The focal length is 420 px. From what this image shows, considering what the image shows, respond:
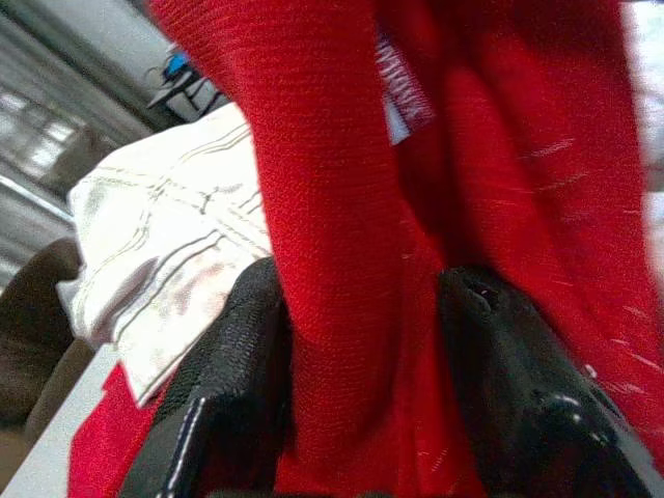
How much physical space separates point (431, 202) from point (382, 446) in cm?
5.2

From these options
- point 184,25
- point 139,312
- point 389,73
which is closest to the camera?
point 184,25

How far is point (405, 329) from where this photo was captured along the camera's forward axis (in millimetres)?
85

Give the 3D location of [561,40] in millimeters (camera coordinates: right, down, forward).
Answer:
(41, -38, 75)

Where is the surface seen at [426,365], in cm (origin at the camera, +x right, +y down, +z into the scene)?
(1.8, 2.2, 8.4)

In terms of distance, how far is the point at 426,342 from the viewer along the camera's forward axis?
0.086 m

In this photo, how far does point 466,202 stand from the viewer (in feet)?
0.285

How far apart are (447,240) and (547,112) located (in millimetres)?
32

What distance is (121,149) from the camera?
0.943 feet

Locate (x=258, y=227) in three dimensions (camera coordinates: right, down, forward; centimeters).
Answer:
(-3.2, -1.1, 18.1)

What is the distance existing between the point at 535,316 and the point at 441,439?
0.030 meters

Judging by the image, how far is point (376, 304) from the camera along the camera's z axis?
0.229ft

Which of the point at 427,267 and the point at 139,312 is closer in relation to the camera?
the point at 427,267

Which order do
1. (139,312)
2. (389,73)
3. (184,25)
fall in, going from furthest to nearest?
(139,312), (389,73), (184,25)

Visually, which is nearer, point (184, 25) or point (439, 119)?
point (184, 25)

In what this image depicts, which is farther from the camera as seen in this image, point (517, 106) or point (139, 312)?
point (139, 312)

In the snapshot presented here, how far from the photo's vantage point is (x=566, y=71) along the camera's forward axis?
3.00 inches

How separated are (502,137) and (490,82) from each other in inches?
0.44

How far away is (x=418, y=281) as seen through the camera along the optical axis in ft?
0.290

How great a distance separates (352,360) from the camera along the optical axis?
0.071 metres

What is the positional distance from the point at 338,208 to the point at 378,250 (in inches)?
0.41

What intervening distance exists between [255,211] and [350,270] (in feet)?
0.425

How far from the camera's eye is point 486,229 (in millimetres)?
85
